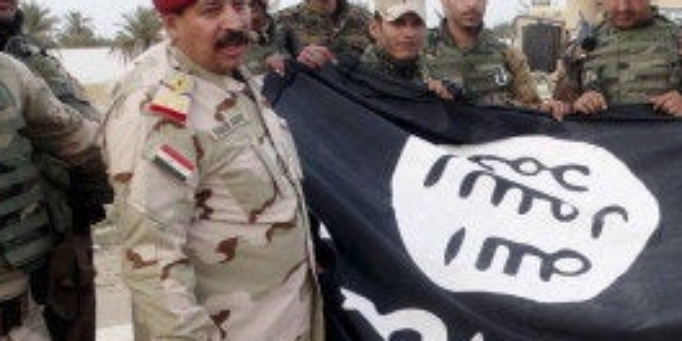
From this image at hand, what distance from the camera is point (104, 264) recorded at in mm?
8349

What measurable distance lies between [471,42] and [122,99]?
7.86ft

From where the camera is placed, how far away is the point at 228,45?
2.99 meters

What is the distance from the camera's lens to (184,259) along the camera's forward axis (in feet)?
9.36

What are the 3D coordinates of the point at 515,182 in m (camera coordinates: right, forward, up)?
(0.61, 3.75, -0.04)

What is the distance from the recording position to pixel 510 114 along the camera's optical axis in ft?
13.0

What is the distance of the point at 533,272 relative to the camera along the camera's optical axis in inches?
136

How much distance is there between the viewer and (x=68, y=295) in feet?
11.6

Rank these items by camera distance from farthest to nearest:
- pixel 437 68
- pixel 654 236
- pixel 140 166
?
pixel 437 68 > pixel 654 236 > pixel 140 166

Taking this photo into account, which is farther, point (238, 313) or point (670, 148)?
point (670, 148)

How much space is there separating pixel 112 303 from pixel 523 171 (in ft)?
13.8

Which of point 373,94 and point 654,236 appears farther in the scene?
point 373,94

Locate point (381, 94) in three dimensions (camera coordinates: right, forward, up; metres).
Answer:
(0.15, 4.07, 0.28)

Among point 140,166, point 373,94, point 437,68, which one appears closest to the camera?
point 140,166

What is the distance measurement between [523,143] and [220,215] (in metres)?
1.34

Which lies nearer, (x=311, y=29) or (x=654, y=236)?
(x=654, y=236)

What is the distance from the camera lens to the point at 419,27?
4654 mm

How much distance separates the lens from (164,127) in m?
2.86

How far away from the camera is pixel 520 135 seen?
3.91 m

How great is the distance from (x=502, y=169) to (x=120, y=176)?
1.46 meters

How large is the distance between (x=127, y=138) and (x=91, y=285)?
46.7 inches

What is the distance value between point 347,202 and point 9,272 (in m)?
1.15

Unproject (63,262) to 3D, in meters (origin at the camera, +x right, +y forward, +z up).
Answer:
(-0.81, 3.38, -0.27)
